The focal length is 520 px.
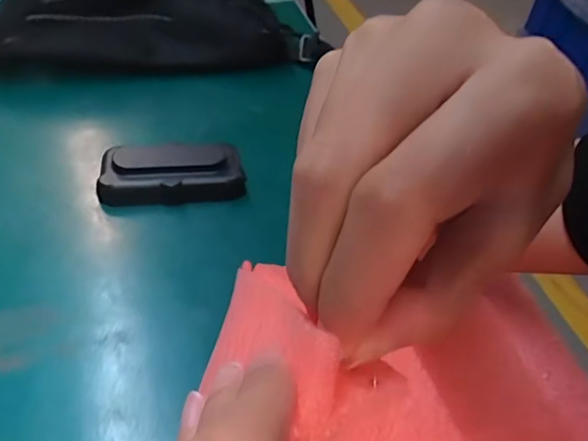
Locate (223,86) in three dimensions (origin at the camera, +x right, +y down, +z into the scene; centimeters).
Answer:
(-6.5, -12.4, 48.4)

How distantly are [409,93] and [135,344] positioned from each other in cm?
25.9

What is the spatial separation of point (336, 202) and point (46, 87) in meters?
0.448

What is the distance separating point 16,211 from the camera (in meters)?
0.386

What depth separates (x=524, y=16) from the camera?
1.190 meters

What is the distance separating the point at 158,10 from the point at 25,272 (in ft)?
0.890

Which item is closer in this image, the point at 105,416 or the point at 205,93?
the point at 105,416

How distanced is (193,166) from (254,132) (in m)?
0.083

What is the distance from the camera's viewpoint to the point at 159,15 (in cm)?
48.6

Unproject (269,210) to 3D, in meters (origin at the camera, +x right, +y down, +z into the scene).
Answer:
(-0.019, -0.008, 0.405)

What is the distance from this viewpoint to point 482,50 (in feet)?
0.359

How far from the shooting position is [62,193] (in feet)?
1.329

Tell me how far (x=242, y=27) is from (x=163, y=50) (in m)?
0.078

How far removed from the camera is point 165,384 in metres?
0.306

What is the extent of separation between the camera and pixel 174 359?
1.037ft

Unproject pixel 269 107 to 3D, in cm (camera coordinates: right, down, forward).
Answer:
(-2.2, -10.2, 46.8)

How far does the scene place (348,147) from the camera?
0.105m

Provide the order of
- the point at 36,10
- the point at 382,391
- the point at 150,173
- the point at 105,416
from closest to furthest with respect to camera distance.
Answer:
1. the point at 382,391
2. the point at 105,416
3. the point at 150,173
4. the point at 36,10

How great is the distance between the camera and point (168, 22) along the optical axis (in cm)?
48.9

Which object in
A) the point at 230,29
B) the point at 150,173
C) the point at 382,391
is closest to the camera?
the point at 382,391

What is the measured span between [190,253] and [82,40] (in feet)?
0.788

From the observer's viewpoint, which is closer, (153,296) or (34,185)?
(153,296)

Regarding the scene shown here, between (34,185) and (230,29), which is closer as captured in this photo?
(34,185)
